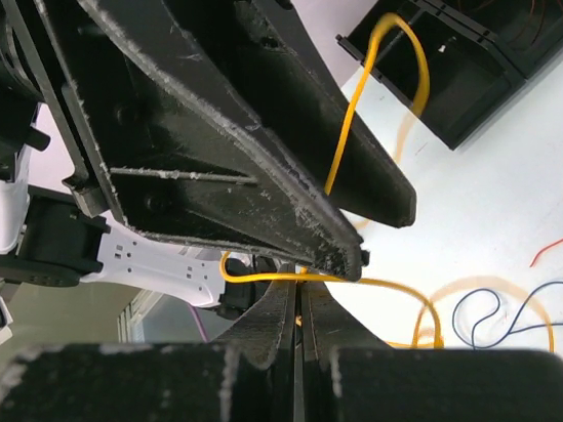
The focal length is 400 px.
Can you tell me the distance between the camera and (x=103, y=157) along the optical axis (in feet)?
0.401

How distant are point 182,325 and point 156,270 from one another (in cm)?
43.5

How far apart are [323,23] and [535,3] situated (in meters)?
0.334

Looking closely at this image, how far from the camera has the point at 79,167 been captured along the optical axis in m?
0.136

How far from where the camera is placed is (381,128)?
0.662 metres

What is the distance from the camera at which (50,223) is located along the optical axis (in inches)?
16.78

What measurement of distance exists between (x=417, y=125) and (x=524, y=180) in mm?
190

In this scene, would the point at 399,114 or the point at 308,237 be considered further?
the point at 399,114

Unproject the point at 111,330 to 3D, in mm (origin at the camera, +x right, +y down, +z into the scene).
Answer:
(-495, 348, 1177)

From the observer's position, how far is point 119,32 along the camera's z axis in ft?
0.315

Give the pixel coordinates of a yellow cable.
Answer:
(423, 298)

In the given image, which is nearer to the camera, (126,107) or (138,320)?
(126,107)

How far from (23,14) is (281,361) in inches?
4.60

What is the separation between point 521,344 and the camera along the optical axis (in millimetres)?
415

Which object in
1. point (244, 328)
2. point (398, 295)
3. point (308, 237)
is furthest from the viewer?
point (398, 295)

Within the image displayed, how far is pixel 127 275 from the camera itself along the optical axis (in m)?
0.487

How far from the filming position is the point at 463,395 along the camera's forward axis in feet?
0.098

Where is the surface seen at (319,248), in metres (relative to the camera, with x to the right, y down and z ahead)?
(0.010, 0.010, 0.107)
